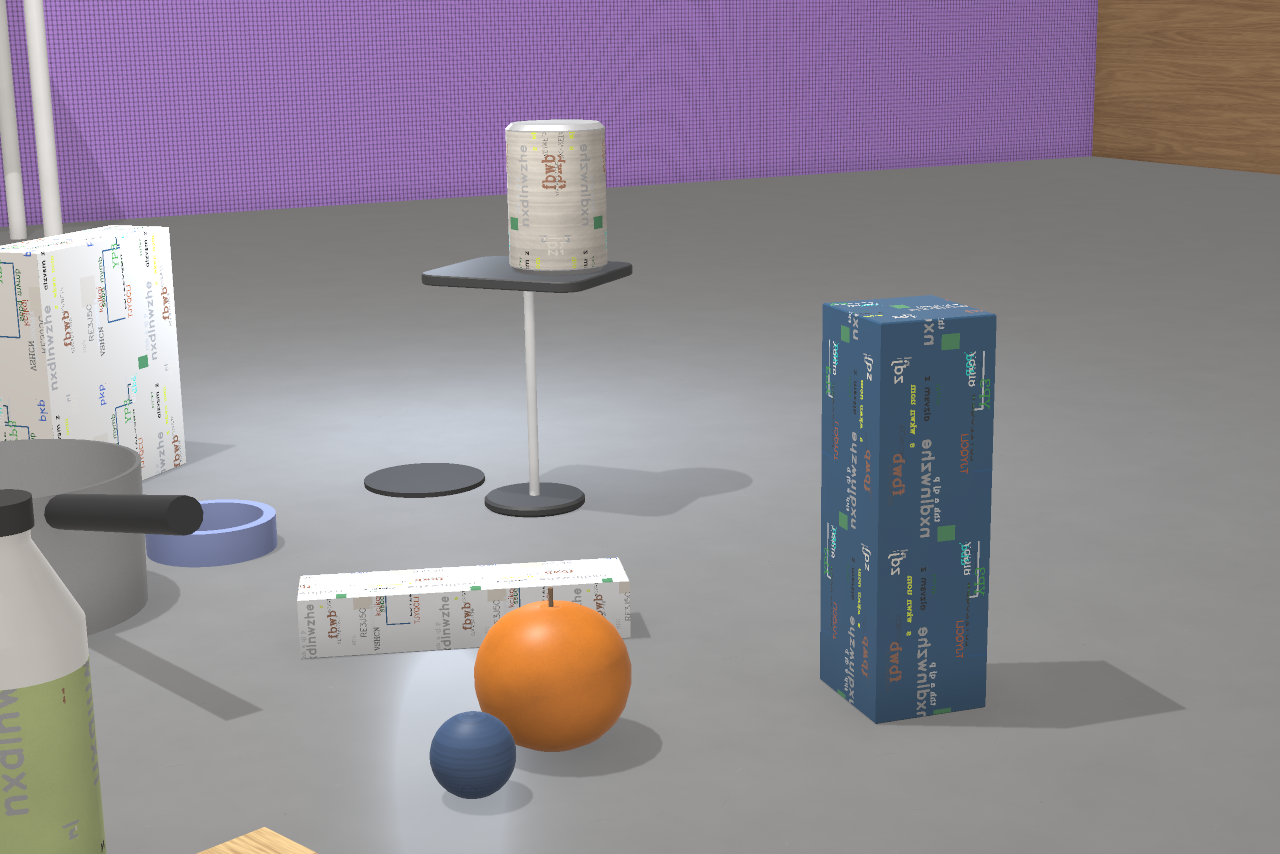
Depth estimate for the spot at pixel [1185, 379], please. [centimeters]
186.2
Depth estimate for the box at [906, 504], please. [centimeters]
96.6
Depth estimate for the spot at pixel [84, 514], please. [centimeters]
106.9
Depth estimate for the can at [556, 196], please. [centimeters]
133.8
